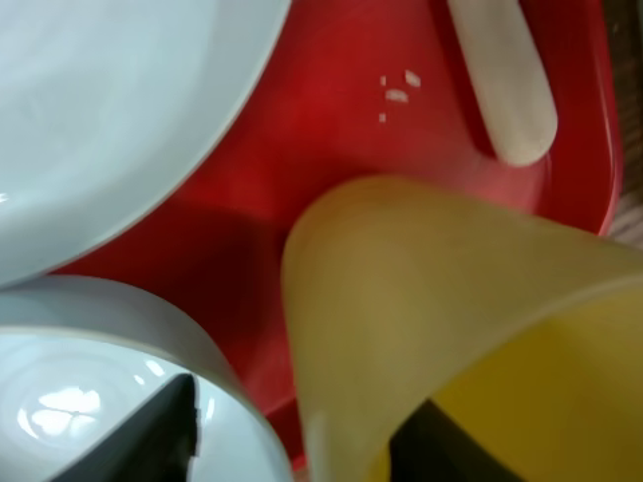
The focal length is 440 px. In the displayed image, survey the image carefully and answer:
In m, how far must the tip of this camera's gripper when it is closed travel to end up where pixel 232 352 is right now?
0.053

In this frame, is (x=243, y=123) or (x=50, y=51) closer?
(x=50, y=51)

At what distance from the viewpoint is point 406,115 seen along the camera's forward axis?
0.130 meters

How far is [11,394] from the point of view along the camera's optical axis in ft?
0.386

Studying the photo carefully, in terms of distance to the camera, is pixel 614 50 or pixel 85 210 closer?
pixel 85 210

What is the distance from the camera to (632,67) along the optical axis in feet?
0.500

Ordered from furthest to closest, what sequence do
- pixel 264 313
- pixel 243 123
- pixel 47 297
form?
pixel 264 313, pixel 243 123, pixel 47 297

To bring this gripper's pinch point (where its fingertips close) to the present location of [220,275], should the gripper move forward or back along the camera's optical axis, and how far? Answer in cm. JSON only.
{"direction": "forward", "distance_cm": 3.6}

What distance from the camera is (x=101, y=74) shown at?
100mm

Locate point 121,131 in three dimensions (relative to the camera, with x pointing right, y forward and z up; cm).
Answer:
(-4.9, 10.3, 2.7)

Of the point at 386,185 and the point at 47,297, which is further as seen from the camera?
the point at 386,185

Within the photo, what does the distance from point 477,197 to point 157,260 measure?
0.327 ft

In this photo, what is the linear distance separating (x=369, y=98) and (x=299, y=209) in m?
0.038

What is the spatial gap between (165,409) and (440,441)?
0.045 metres

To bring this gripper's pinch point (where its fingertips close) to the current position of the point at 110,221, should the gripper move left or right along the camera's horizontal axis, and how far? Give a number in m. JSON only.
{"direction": "left", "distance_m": 0.040}

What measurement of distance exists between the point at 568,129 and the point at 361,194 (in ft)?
0.240

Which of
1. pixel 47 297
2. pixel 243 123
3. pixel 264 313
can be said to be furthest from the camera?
pixel 264 313

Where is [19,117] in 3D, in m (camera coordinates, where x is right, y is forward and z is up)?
(-0.072, 0.098, 0.030)

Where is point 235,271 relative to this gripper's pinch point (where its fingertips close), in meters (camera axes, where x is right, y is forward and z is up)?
(-0.020, 0.037, 0.025)

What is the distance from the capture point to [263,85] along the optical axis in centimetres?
11.5

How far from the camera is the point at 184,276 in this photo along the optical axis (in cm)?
12.8

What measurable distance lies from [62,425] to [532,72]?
0.583 feet

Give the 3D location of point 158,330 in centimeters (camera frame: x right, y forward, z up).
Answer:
(-3.8, 10.0, -2.1)

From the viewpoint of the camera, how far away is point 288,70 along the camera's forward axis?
116 millimetres

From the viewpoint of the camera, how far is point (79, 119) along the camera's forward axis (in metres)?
0.102

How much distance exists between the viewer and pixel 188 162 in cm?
9.6
